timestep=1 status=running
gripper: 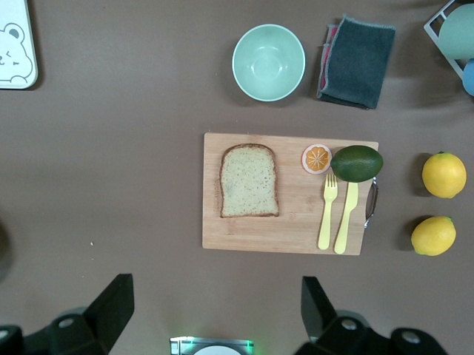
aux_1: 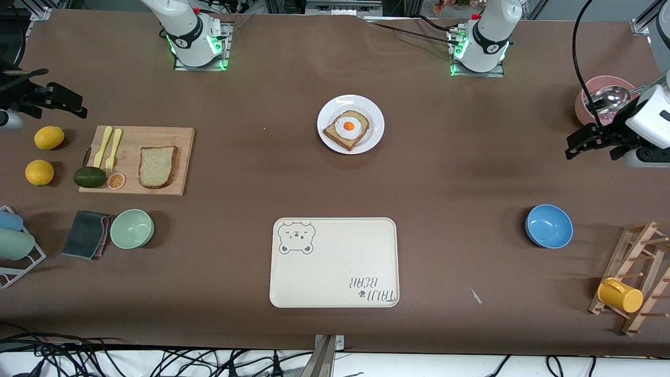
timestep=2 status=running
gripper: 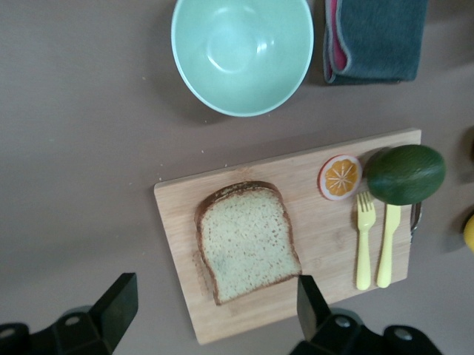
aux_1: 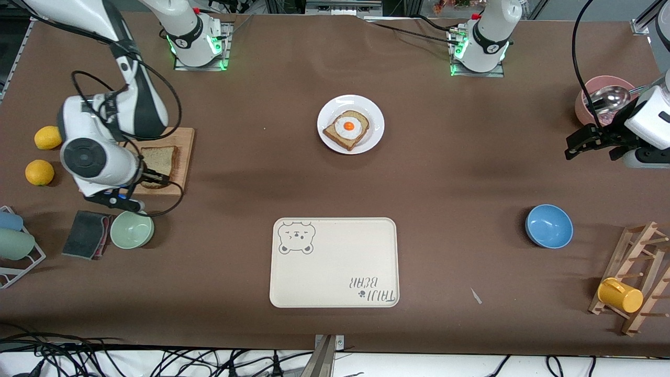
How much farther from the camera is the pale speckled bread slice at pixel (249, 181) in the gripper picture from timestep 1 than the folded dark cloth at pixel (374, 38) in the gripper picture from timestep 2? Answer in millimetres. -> 266 millimetres
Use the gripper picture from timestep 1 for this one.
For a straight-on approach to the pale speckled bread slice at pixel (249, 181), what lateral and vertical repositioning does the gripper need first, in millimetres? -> 35 millimetres to the right / 8 millimetres up
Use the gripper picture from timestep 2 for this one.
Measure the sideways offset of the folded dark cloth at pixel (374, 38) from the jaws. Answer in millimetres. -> 152 millimetres to the right
